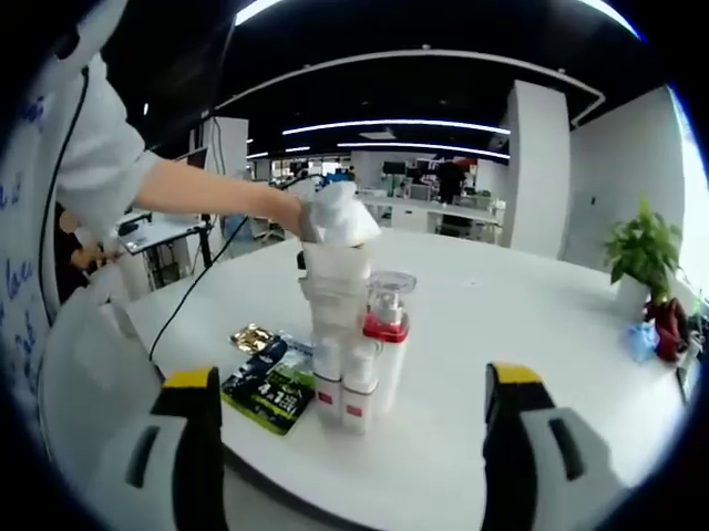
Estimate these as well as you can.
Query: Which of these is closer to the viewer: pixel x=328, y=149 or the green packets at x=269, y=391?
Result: The green packets at x=269, y=391.
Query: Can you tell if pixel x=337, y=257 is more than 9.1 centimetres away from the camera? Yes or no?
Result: Yes.
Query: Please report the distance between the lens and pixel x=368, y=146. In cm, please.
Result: 495.2 centimetres.
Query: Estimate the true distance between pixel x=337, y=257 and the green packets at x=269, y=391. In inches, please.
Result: 7.7 inches.
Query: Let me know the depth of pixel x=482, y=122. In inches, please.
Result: 132.6 inches.
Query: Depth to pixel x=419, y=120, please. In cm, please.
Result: 378.4 centimetres.
